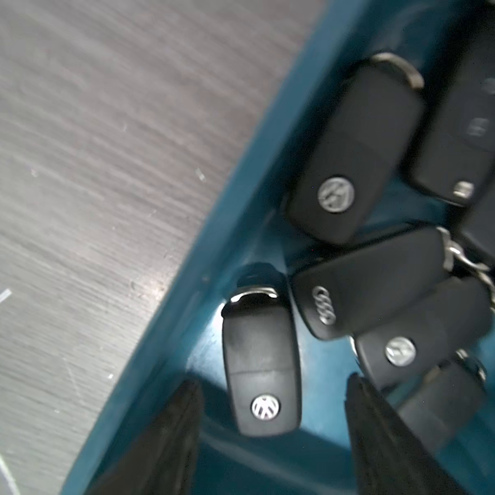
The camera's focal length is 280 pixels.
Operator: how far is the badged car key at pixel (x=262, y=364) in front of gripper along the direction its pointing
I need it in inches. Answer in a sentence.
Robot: The remaining forward travel before the fingers are even with the badged car key at pixel (x=262, y=364) is 0.7 in.
